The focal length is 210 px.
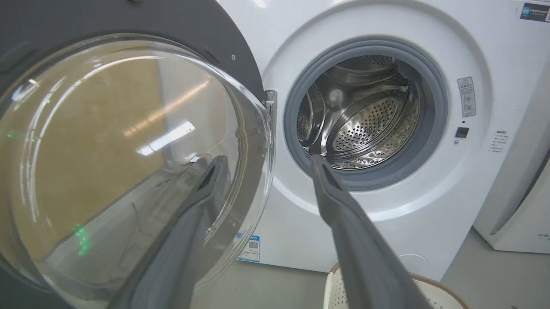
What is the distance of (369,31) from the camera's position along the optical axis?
1.258 ft

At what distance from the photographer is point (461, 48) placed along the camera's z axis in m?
0.364

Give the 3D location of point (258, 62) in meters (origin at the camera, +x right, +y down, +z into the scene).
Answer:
(-0.028, -0.173, 0.417)

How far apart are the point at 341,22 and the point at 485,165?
1.397 ft

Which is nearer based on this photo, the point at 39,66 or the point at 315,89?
the point at 39,66

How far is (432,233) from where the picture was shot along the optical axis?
506 millimetres

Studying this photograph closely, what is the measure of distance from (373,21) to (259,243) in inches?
23.67

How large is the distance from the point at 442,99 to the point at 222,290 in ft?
2.380

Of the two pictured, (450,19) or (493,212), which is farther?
(493,212)

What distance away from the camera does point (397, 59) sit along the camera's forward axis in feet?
1.366

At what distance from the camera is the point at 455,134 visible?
16.77 inches

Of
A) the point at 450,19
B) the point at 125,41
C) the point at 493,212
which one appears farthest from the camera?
the point at 493,212

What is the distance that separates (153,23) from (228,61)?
4.38 inches

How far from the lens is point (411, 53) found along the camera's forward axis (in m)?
0.381

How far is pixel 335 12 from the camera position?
1.247 feet

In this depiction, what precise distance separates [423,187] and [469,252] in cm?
51.0

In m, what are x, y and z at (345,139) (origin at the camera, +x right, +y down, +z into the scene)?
(0.298, -0.039, 0.848)

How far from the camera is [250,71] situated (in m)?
0.349

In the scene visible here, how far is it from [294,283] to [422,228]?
1.254 ft

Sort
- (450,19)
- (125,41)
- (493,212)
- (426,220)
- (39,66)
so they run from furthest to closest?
1. (493,212)
2. (426,220)
3. (450,19)
4. (125,41)
5. (39,66)

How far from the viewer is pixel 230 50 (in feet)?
0.996

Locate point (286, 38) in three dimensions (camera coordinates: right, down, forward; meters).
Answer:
(0.027, -0.211, 0.396)

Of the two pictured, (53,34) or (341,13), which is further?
(341,13)
